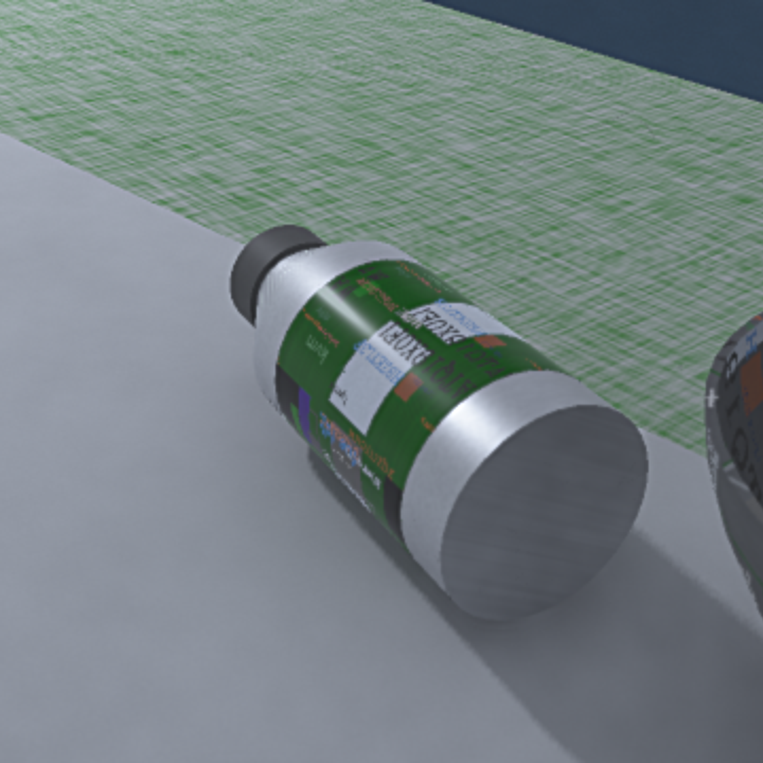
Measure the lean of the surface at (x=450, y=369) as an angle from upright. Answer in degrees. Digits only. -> 67
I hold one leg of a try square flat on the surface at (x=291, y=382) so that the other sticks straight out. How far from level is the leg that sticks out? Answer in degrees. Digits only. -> 5
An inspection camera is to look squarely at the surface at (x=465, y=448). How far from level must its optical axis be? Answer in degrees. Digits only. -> 44
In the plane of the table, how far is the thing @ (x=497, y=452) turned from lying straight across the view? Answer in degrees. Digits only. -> 60
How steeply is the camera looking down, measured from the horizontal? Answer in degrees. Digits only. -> 29
